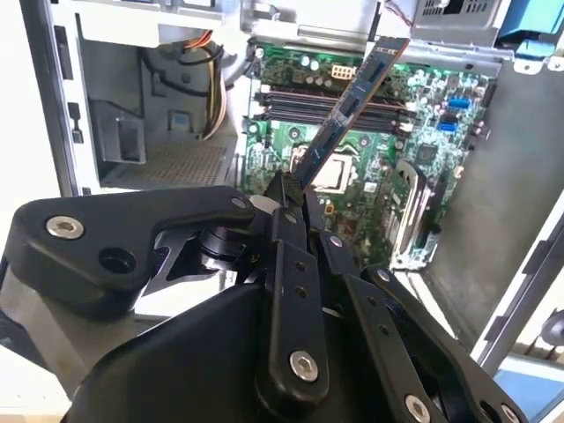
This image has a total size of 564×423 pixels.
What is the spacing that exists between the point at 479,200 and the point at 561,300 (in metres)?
0.293

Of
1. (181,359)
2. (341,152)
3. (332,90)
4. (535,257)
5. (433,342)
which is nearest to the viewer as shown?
(181,359)

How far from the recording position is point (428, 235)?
0.429m

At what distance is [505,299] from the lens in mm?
284

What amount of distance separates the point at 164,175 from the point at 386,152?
23.6cm

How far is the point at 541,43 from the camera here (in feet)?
0.645

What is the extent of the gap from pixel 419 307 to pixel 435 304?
1.126 ft

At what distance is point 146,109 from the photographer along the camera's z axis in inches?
14.11

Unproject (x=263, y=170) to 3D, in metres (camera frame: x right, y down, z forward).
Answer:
(-0.019, -0.045, 0.385)

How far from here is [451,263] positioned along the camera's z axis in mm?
403

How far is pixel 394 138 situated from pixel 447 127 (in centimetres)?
5.4

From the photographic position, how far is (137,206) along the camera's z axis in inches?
3.32

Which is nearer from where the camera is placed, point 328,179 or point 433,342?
point 433,342

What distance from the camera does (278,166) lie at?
38.4 cm

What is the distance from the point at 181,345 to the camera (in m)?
0.063

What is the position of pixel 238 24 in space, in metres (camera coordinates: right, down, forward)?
(-0.023, -0.102, 0.189)

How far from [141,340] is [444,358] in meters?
0.072

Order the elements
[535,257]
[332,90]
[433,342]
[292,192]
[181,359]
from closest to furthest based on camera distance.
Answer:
[181,359]
[433,342]
[292,192]
[535,257]
[332,90]

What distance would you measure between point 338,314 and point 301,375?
0.033 metres

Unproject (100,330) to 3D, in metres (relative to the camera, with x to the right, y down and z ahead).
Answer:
(-0.033, 0.022, 0.064)

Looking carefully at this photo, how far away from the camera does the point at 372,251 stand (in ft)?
1.357

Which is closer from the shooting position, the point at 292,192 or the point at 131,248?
the point at 131,248

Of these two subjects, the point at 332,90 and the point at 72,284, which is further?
the point at 332,90
